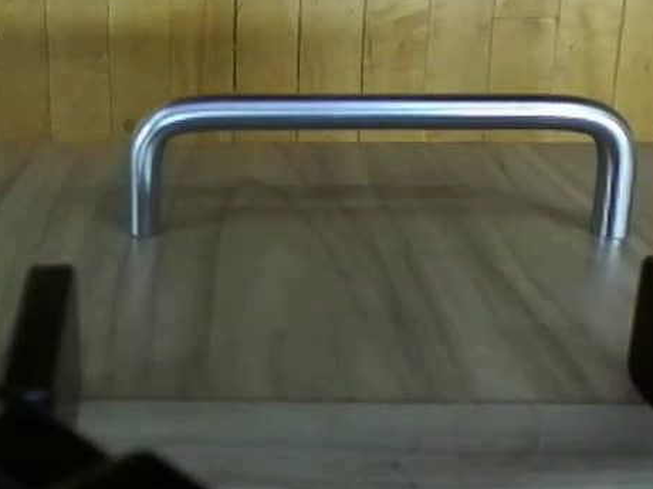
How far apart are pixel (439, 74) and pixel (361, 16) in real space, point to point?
Best guess: 0.093 m.

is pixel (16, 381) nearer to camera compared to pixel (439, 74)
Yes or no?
yes

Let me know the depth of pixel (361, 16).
That's 0.972 m.

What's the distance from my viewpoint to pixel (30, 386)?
Close to 0.121 m.

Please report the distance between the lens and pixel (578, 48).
I'd estimate 1.006 m.

